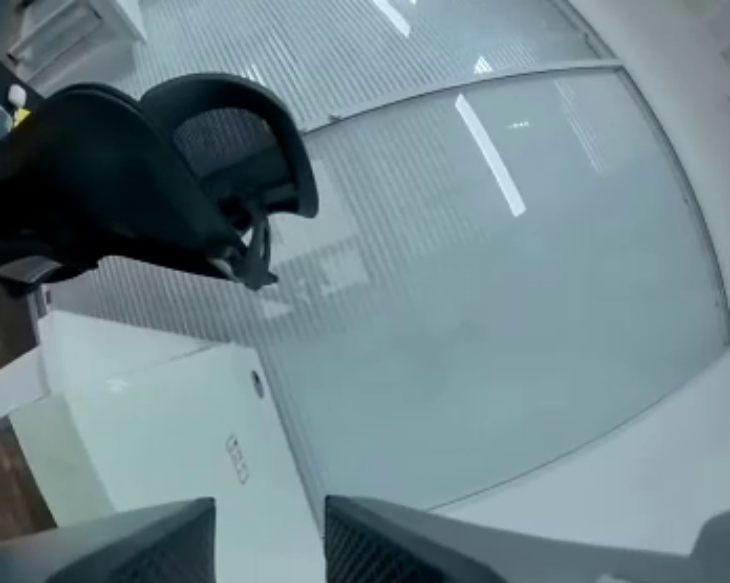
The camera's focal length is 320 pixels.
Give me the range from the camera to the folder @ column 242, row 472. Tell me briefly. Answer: Roughly 27.7 centimeters.
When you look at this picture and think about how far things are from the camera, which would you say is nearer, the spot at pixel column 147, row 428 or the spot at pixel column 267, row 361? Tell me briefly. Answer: Looks like the spot at pixel column 147, row 428.
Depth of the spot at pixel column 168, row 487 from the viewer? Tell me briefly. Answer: I'd estimate 15.6 centimeters.
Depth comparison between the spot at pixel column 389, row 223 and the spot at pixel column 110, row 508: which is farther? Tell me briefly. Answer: It's the spot at pixel column 389, row 223.
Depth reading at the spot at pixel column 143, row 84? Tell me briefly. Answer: The spot at pixel column 143, row 84 sits about 85.9 centimeters away.
